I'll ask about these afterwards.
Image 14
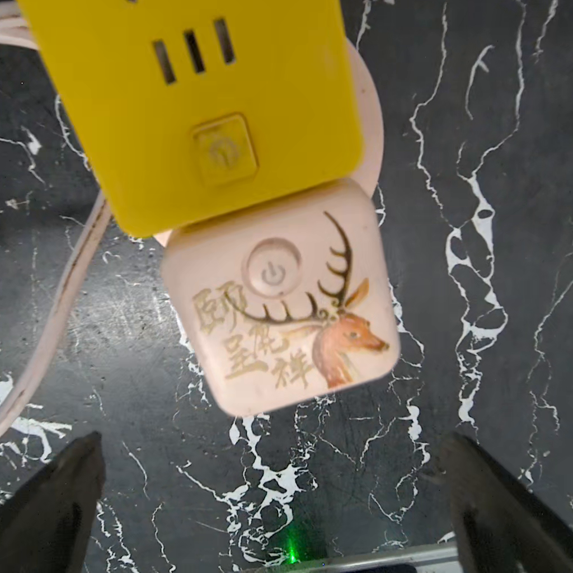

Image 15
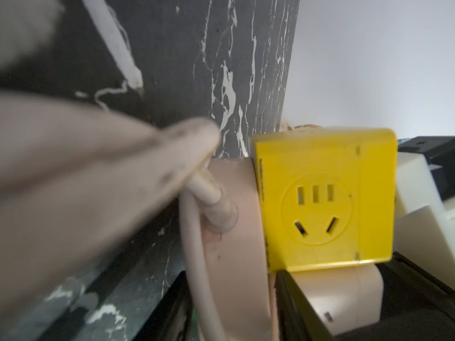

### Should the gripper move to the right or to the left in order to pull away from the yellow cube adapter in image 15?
left

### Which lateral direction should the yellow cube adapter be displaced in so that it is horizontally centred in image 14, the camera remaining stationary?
right

